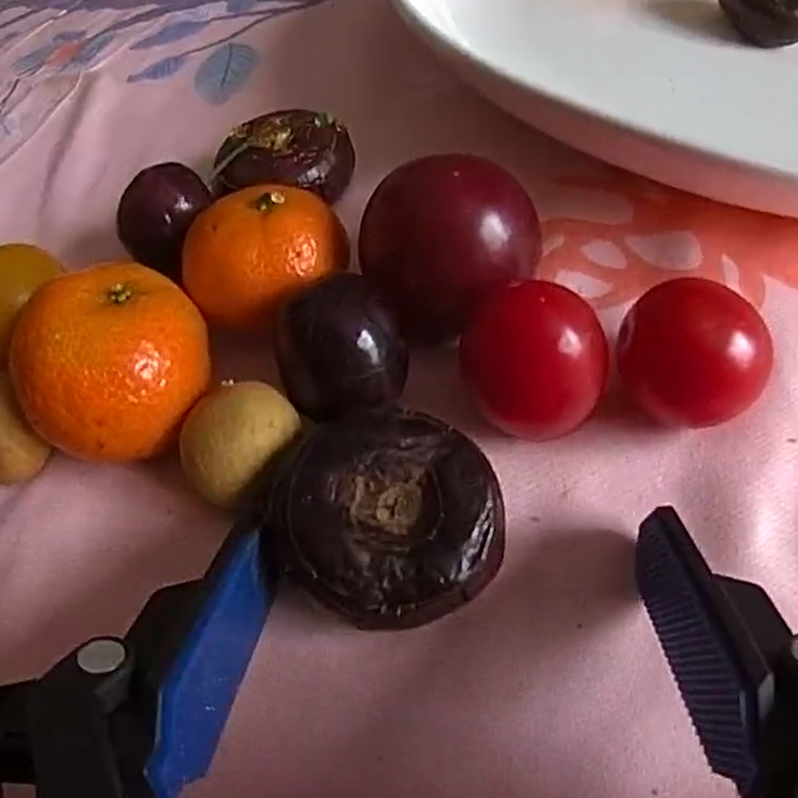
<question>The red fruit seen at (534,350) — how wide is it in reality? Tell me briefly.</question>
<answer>I'd put it at 2.7 cm.</answer>
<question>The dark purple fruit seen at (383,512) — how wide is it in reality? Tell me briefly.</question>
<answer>I'd put it at 3.9 cm.</answer>
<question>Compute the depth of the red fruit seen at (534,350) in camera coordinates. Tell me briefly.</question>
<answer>Somewhere near 11.8 cm.</answer>
